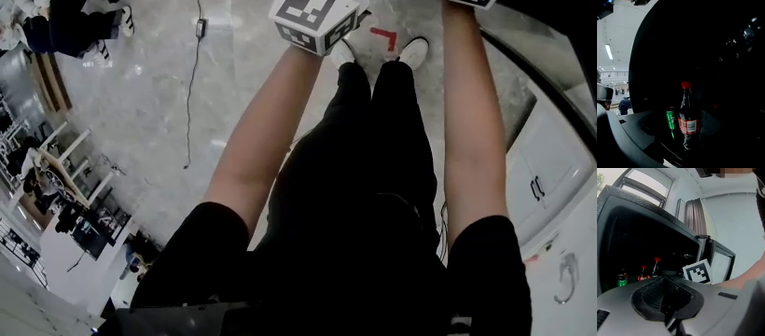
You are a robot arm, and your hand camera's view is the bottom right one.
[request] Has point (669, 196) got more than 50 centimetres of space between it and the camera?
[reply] yes
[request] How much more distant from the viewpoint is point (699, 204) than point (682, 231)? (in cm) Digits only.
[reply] 55.8
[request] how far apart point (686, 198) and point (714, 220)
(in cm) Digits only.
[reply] 88.7
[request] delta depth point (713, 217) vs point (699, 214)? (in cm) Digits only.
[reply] 68.9
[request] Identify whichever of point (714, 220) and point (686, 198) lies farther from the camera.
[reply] point (714, 220)
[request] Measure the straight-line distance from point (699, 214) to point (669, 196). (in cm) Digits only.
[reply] 81.3
